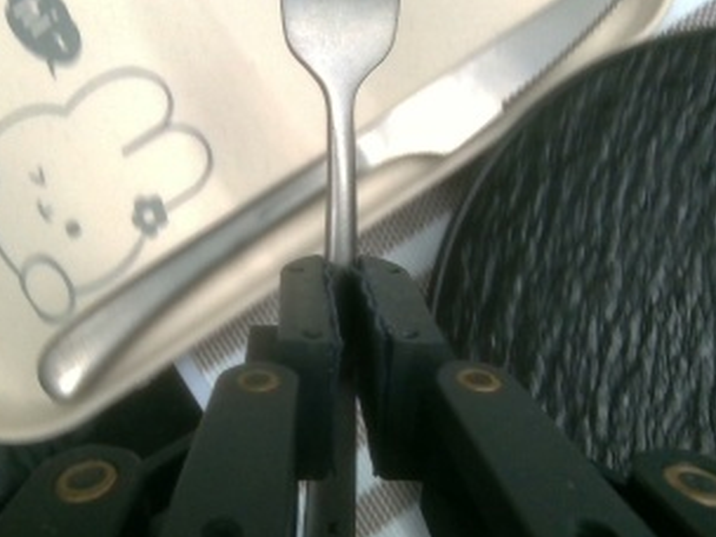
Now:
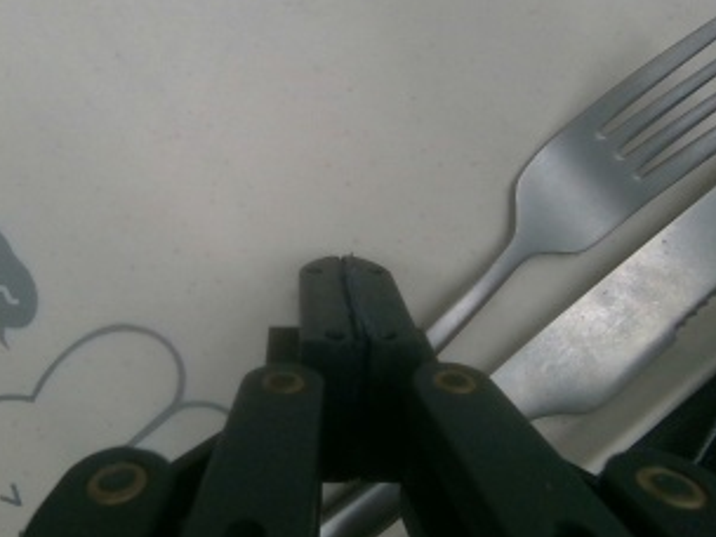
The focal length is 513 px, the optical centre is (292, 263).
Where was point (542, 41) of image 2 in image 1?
out of view
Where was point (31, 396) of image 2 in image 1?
[65, 111]
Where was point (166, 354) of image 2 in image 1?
[162, 92]
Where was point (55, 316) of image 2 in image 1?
[90, 58]
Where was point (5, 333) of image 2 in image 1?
[54, 65]
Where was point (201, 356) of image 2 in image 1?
[185, 96]
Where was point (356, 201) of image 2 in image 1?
hidden
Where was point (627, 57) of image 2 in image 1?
out of view
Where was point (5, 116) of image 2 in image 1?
out of view
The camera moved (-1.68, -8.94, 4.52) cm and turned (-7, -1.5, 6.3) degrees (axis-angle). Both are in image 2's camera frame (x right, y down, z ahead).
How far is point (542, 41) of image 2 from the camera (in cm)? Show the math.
Match in image 1: out of view, so can't triangulate
Depth ~ 10.9 cm
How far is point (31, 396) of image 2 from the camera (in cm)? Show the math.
Match in image 1: (65, 111)
Lens distortion: small
Corrected for the turn = (65, 111) rotated by (7, 1.5, -6.3) degrees = (53, 69)
Shift in y = 69 - 396 = -327 px
Pixels from centre = 69 - 263 = -194 px
Depth = (focal length * move down - pixels from centre * move ahead) / shift = (513 * (-8.94) - (-194) * 4.52) / (-327) = (-4586.22 - (-876.88)) / (-327) = -3709.34 / (-327) = 11.3 cm
